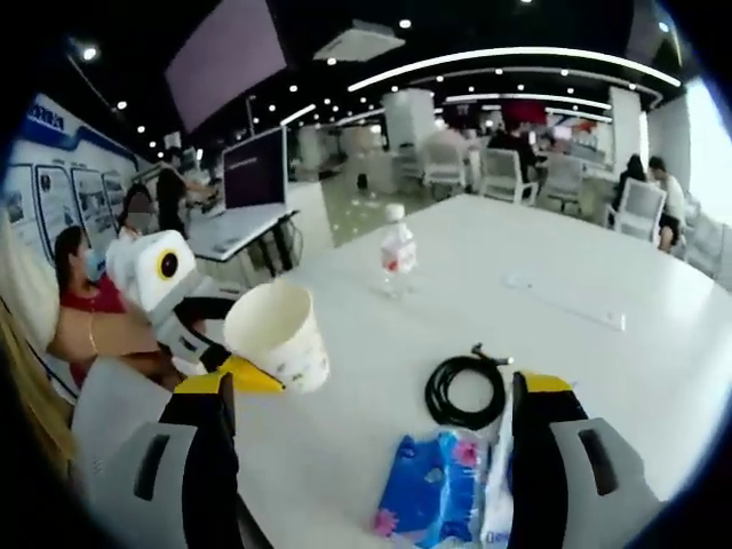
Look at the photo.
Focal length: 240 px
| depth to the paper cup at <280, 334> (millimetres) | 152 |
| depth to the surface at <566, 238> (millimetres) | 566 |
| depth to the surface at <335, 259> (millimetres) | 646 |
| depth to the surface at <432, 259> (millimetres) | 571 |
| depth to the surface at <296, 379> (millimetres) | 162 |
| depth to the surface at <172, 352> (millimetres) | 136 |
